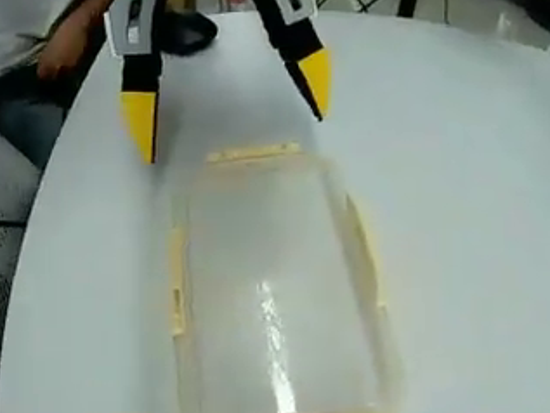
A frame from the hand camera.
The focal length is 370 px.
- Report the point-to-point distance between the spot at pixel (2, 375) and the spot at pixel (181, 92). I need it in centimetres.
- 26.7 centimeters
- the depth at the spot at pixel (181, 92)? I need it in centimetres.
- 31.5 centimeters
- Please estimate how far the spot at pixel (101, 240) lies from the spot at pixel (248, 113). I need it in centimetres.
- 15.4 centimeters
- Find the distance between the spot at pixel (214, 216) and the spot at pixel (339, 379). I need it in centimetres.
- 12.3 centimeters
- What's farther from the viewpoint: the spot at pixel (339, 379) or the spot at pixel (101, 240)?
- the spot at pixel (101, 240)
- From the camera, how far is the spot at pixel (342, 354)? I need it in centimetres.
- 17.4 centimeters
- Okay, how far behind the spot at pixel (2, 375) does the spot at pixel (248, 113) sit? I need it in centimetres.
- 14.2 centimeters
